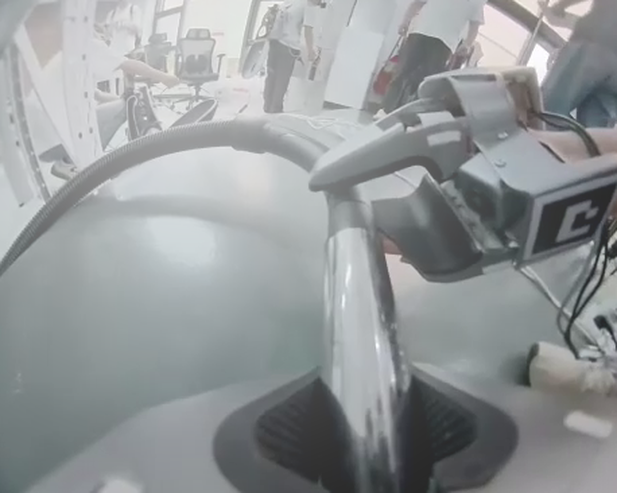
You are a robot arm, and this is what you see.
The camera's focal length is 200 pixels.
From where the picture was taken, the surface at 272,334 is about 17 cm away.
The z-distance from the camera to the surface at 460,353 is 17 cm.
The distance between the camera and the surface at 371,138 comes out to 12 cm.
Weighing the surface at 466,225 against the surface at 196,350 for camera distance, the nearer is the surface at 466,225.
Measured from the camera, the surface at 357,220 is 13 cm away.
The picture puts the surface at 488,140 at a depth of 7 cm.
